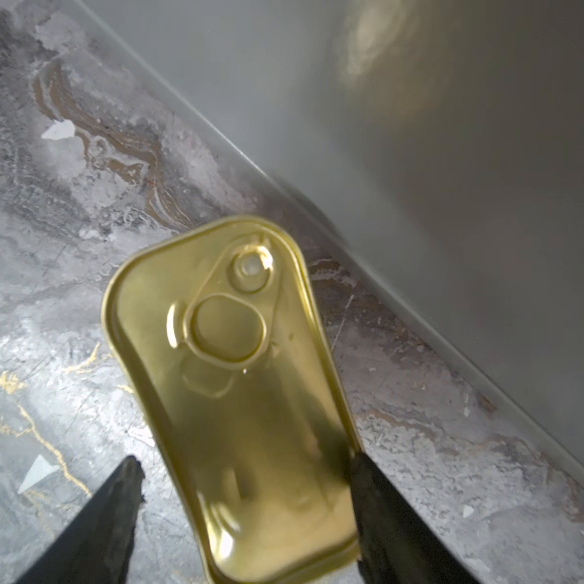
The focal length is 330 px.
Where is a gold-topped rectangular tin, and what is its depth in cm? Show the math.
Location: (233, 394)
Edges: (156, 442), (336, 372)
Apparent size = √((336 − 156)² + (442 − 372)²) = 193 px
True size ≈ 5.3 cm
Depth = focal length × true size / apparent size = 330 × 5.3 / 193 = 9.1 cm
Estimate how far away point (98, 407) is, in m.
0.138
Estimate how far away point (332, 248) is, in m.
0.137
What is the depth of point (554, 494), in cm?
15.7
